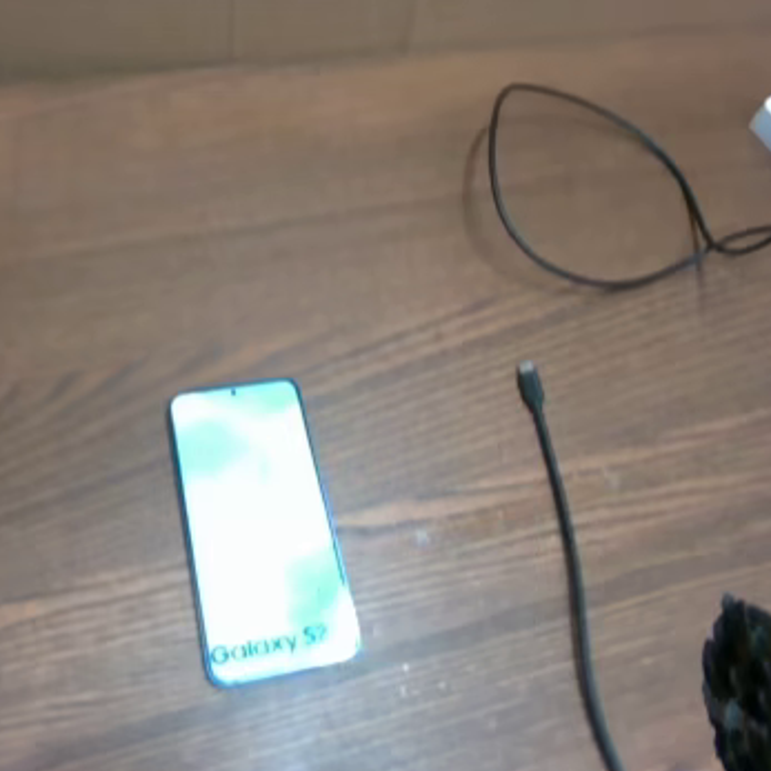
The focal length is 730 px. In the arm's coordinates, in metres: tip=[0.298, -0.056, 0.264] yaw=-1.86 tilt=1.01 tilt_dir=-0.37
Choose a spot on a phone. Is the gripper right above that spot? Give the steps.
Phone: pixel (278, 621)
Where the gripper would land: (236, 769)
Error right in the image ≈ 0.016 m
Error up in the image ≈ 0.065 m
Image right, in the arm's axes = (cos(yaw), sin(yaw)) = (cos(-1.86), sin(-1.86)) = (-0.285, -0.958)
Image up, in the arm's axes = (-sin(yaw), cos(yaw)) = (0.958, -0.285)
Move = error right × image right + error up × image up = 0.016 × (-0.285, -0.958) + 0.065 × (0.958, -0.285) = (0.058, -0.034) m
Target = tip + move = (0.298, -0.056) + (0.058, -0.034) = (0.356, -0.090) m
Length of the move = √(0.058² + (-0.034)²) = 0.067 m
Lined up (within 0.02 m)? 0.067 ≥ 0.02, so no
